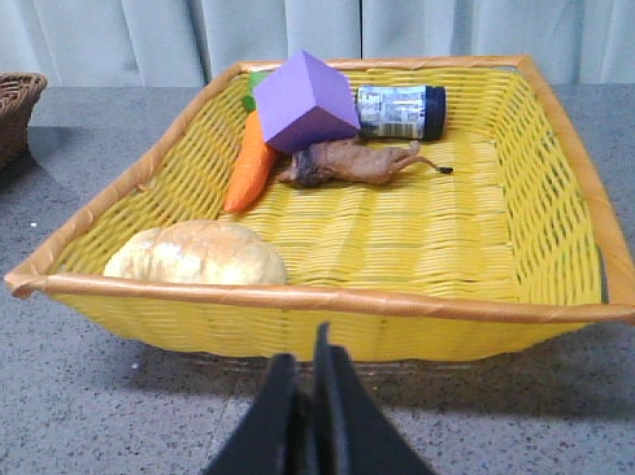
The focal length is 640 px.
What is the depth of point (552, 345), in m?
0.35
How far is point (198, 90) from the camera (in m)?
0.78
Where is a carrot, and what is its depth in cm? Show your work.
Pixel: (252, 168)
Edges: (236, 159), (270, 168)
Apparent size = √((270 − 236)² + (168 − 159)²) = 35 px
Real size ≈ 2.8 cm
Depth = focal length × real size ÷ apparent size = 640 × 2.8 ÷ 35 = 51.2 cm
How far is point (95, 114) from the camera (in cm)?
73.5
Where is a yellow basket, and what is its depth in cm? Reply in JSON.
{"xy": [491, 258], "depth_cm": 41.3}
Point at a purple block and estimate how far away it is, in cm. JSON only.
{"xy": [304, 100], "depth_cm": 49.5}
